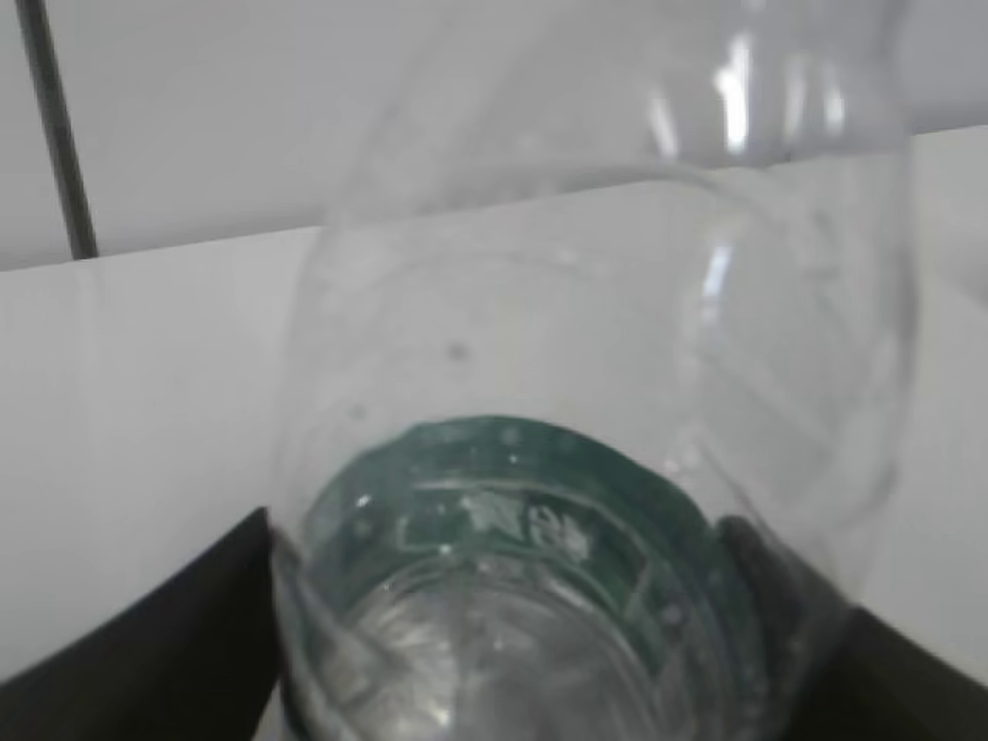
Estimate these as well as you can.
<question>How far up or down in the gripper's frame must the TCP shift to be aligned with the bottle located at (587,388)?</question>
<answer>Down: 0.036 meters</answer>
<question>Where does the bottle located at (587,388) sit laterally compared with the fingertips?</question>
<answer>Right: 0.029 meters</answer>
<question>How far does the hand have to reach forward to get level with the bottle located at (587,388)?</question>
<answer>Approximately 0.139 meters</answer>
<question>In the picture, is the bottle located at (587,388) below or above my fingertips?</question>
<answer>Above</answer>
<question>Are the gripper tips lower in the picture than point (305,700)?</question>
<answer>No</answer>
